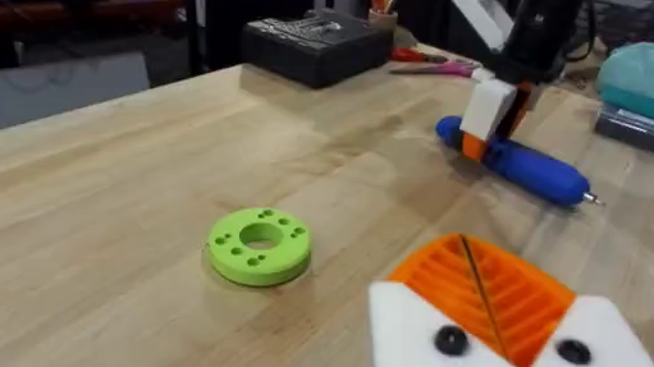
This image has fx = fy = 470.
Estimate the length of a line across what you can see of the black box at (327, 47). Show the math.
Physical span ~ 26.4 cm
Opposite edges: (246, 61), (392, 36)
Apparent span = sqrt((392 - 246)**2 + (61 - 36)**2) = 148 px
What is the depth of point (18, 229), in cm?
40.3
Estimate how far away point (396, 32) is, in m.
0.94
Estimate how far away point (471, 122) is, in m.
0.54
